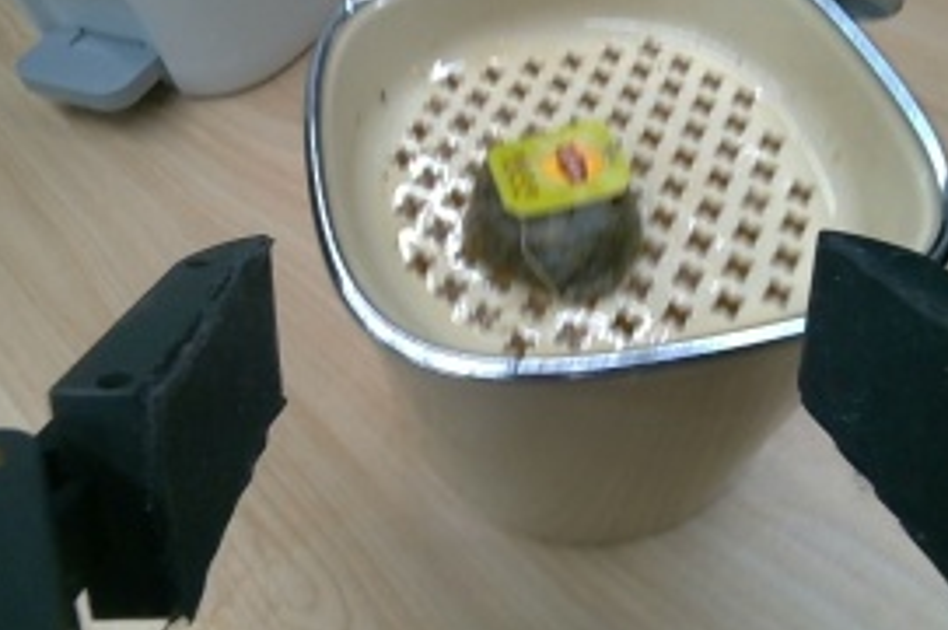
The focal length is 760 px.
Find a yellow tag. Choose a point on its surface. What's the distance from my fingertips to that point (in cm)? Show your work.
Where the fingertips would meet: at (533, 282), depth ≈ 11.2 cm
Yellow tag: at (561, 169), depth ≈ 18.7 cm
Forward = object depth − fingertip depth = 18.7 − 11.2 = 7.5 cm
Right of the fingertips ≈ 1.3 cm
Down from the fingertips ≈ -2.2 cm
Total distance = √(forward² + right² + down²) = √(7.5² + 1.3² + (-2.2)²) = 7.9 cm
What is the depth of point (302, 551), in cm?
24.7
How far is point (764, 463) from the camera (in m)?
0.257
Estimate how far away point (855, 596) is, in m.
0.231
